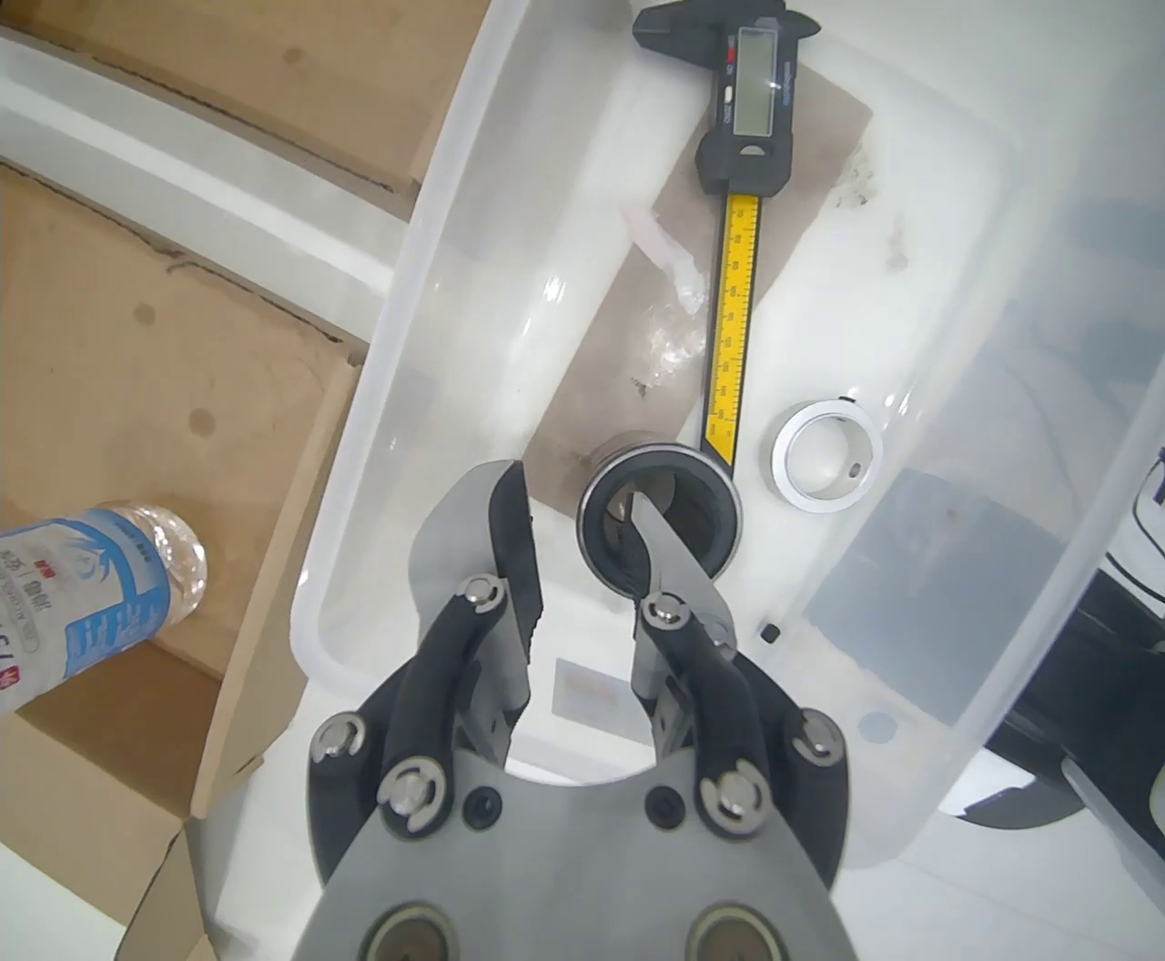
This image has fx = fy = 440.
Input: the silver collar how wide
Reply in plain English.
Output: To grasp the silver collar, the gripper must open about 4.9 cm.
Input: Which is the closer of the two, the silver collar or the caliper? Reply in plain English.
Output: Of the silver collar and the caliper, the lower depth value goes to the caliper.
